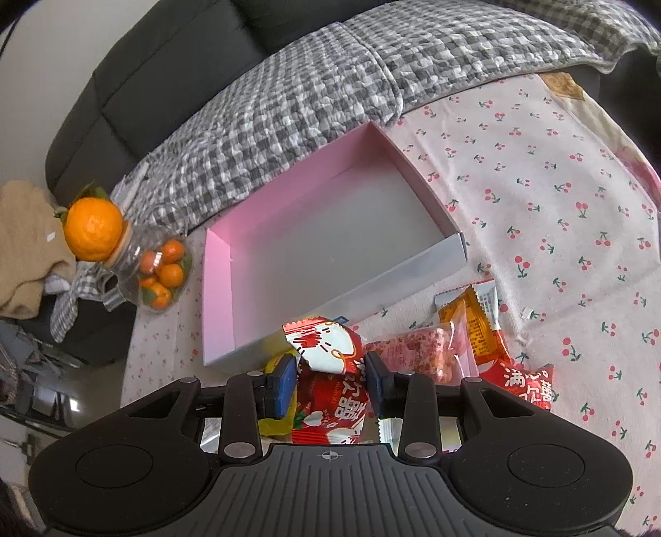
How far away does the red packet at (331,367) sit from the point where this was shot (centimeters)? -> Looks like 12.5 cm.
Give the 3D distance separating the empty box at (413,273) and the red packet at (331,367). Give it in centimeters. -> 12.6 cm or so.
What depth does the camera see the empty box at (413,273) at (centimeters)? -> Close to 22.5 cm.
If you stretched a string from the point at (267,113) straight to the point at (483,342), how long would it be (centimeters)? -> They're about 41.6 cm apart.
